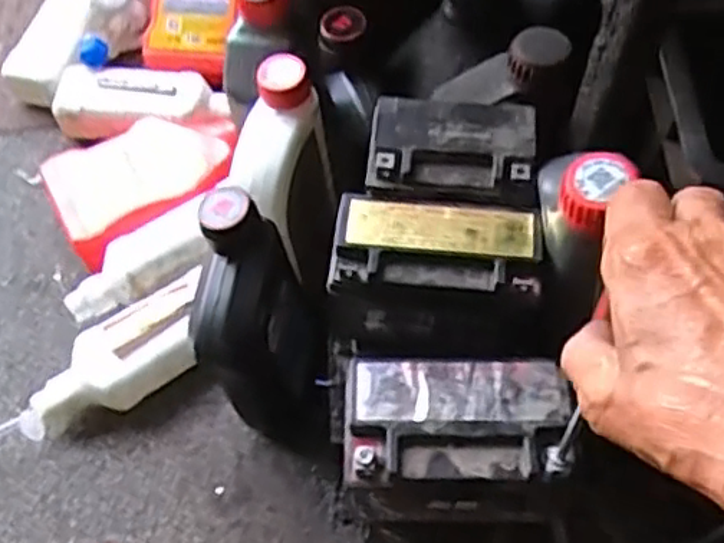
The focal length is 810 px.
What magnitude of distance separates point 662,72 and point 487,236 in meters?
0.208

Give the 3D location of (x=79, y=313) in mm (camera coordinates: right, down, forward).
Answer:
(-268, 40, 761)

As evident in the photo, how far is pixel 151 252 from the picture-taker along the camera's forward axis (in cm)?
75.1

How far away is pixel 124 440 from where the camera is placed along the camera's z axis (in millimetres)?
740

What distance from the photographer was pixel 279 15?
696 mm

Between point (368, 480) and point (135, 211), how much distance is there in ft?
1.343

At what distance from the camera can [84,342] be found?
0.731m

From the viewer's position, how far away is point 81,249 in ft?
2.590

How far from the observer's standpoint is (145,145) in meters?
0.813

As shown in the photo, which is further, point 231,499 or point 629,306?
point 231,499

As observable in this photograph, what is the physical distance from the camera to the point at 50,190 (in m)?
0.809

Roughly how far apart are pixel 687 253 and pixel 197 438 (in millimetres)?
562

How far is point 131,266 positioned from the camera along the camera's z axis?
744mm

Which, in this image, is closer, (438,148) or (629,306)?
(629,306)

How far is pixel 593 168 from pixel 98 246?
1.658ft

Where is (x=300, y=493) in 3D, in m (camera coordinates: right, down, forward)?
(-0.053, 0.194, 0.702)

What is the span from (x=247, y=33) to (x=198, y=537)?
0.438 m

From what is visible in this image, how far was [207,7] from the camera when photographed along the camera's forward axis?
88.8 centimetres

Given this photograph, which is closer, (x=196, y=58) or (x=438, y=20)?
(x=438, y=20)

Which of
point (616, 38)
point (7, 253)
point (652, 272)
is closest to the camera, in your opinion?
point (652, 272)

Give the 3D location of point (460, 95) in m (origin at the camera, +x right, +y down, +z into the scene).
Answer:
(0.073, -0.130, 0.596)

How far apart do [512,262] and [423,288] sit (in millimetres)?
59

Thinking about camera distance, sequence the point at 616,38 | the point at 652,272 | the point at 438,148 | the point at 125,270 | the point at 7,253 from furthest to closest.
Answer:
the point at 7,253
the point at 125,270
the point at 438,148
the point at 616,38
the point at 652,272
